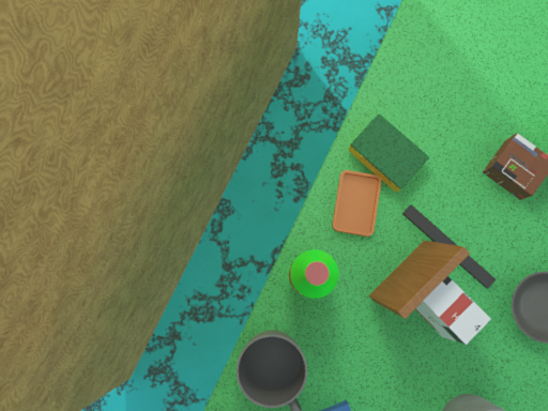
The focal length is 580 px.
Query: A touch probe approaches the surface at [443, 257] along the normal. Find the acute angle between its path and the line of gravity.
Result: ~79°
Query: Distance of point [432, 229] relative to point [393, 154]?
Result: ~132 millimeters
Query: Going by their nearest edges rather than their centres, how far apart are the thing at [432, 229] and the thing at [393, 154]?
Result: ~28 millimeters
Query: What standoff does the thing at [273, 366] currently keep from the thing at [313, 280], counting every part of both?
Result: ~61 millimeters
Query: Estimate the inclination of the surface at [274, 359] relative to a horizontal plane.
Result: ~0°
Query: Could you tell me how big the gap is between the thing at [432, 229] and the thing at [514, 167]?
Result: ~116 millimeters
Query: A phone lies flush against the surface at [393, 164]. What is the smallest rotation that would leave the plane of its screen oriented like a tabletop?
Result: ~0°
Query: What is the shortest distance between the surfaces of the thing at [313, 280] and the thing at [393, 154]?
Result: ~154 millimeters
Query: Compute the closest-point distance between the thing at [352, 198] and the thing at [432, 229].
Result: ~41 millimeters
